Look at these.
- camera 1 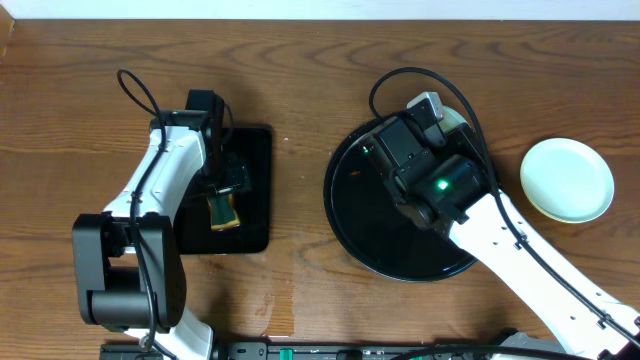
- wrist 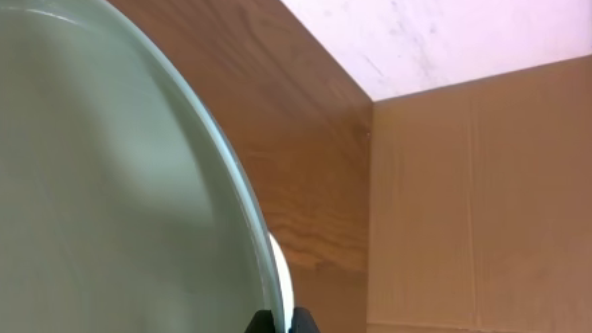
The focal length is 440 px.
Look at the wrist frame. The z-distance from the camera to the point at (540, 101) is 669 millimeters.
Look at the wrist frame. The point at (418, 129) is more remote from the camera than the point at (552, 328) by 188 millimeters.
